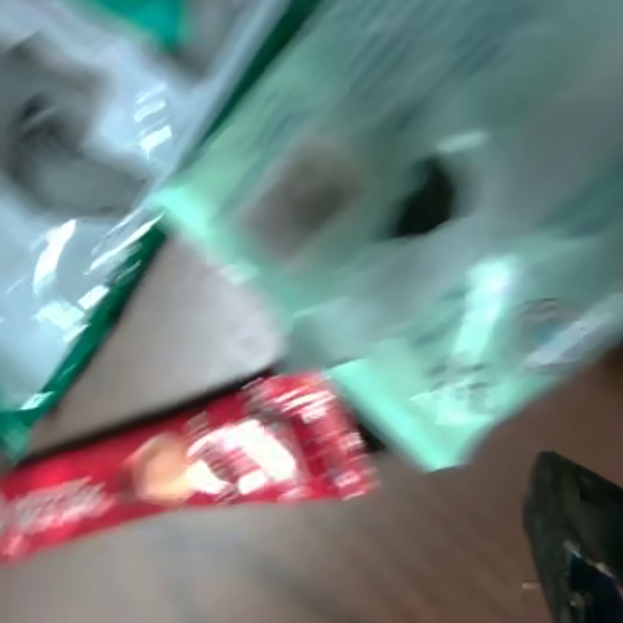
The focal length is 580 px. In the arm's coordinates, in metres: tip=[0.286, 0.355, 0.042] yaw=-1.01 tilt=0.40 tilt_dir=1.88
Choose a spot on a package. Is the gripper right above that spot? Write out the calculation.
Package: pixel (508, 155)
Where the gripper would land: (306, 387)
Error right in the picture ≈ 0.034 m
Error up in the picture ≈ 0.056 m
Picture right, in the arm's axes = (cos(yaw), sin(yaw)) = (cos(-1.01), sin(-1.01)) = (0.532, -0.847)
Picture up, in the arm's axes = (-sin(yaw), cos(yaw)) = (0.847, 0.532)
Move = error right × picture right + error up × picture up = 0.034 × (0.532, -0.847) + 0.056 × (0.847, 0.532) = (0.066, 0.001) m
Goal = tip + move = (0.286, 0.355) + (0.066, 0.001) = (0.352, 0.356) m
Distance to move = √(0.066² + 0.001²) = 0.066 m
Lined up (within 0.02 m)? 0.066 ≥ 0.02, so no
